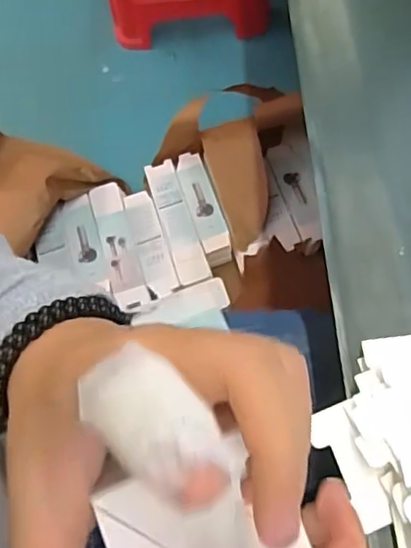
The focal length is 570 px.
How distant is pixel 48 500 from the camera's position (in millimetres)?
190

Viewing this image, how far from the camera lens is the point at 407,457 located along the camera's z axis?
278mm

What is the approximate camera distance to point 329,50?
0.403m

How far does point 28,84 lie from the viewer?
2006mm

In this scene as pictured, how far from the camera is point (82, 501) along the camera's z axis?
0.646 ft

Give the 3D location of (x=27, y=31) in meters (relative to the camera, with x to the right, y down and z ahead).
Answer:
(-0.605, -0.825, 1.870)

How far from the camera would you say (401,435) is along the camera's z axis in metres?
0.281

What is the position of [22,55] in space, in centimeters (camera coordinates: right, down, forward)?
(-63.6, -76.6, 193.4)

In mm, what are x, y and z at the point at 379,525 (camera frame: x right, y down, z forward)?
(85, 117, 299)

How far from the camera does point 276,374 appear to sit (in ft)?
0.530

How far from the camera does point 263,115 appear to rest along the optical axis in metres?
1.078

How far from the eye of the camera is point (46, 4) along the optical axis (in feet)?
5.833
